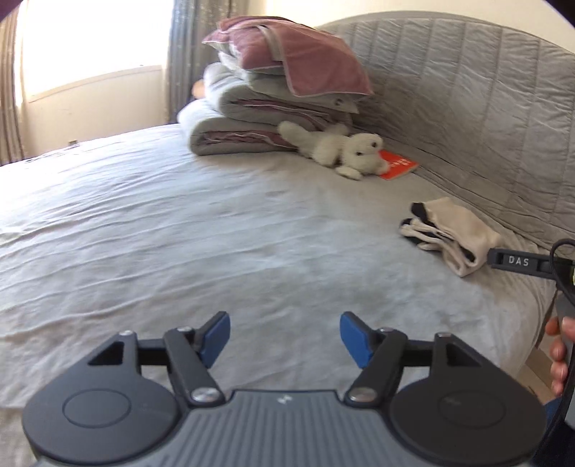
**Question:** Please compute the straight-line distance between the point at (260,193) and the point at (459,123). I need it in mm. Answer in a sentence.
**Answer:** Taking depth into account, the point at (260,193) and the point at (459,123) are 638 mm apart.

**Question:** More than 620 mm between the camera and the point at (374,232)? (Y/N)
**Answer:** N

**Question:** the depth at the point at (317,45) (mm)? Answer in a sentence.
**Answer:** From where the picture was taken, the point at (317,45) is about 582 mm away.

